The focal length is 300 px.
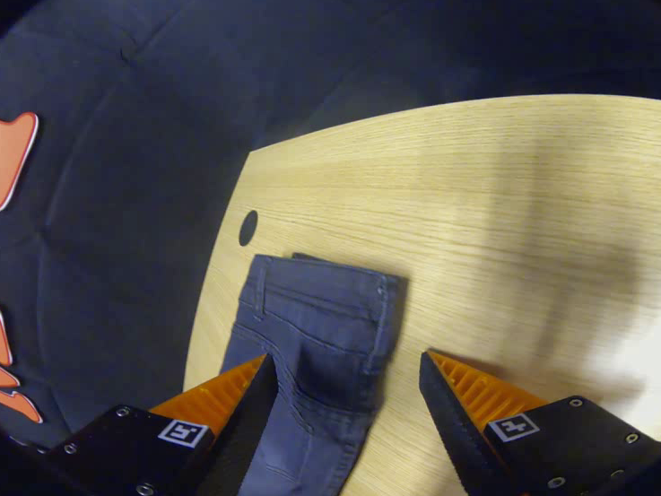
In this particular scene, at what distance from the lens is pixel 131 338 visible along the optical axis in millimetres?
412

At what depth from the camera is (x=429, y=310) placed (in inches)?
6.27

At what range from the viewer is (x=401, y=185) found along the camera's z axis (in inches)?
8.16

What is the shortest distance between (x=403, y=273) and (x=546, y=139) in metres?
0.137

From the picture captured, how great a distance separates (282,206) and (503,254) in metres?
0.262

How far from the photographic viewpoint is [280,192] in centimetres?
35.8

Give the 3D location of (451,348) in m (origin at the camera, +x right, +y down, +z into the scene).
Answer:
(0.066, 0.063, 0.140)

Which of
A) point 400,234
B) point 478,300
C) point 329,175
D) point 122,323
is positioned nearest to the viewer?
point 478,300

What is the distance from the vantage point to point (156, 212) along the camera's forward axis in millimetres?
409

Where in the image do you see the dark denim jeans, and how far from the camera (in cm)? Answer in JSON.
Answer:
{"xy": [311, 358], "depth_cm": 18.7}

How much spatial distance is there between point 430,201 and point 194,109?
43.4cm

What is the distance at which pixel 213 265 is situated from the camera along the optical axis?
475 mm

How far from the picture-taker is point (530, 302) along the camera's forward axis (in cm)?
11.6

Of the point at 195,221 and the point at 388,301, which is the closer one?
the point at 388,301

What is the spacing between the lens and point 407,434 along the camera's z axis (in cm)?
13.5

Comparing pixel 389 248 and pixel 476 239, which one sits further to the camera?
pixel 389 248

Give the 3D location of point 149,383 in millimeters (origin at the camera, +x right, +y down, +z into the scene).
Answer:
(-378, 322, 448)

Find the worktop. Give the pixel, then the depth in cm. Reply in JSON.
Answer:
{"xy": [526, 205], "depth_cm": 13.1}

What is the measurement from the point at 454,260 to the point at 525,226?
0.048 m
